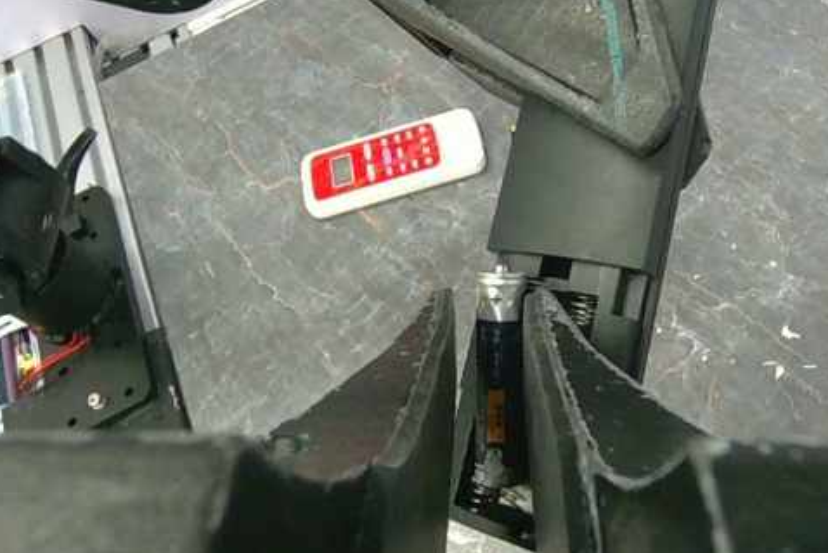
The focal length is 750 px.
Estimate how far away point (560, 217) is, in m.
0.15
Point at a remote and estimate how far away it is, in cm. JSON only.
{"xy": [371, 170], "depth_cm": 54.0}
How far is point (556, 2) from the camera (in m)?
0.16
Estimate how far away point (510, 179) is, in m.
0.16
